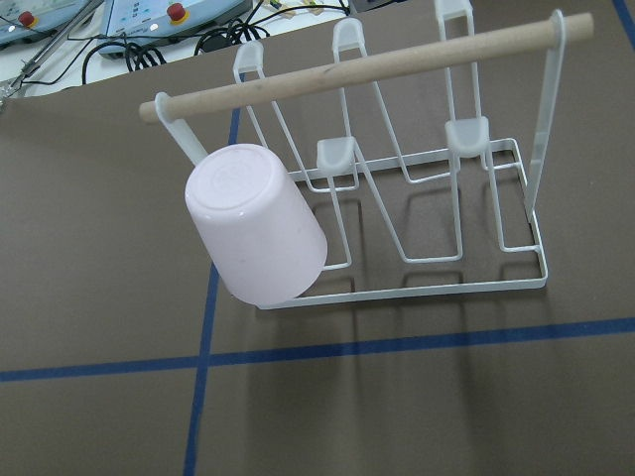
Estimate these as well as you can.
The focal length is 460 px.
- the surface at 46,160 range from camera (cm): 57.8
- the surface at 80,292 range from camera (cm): 45.7
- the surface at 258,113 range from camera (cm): 50.9
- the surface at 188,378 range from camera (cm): 37.9
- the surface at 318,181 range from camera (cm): 43.6
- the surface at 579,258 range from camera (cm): 33.7
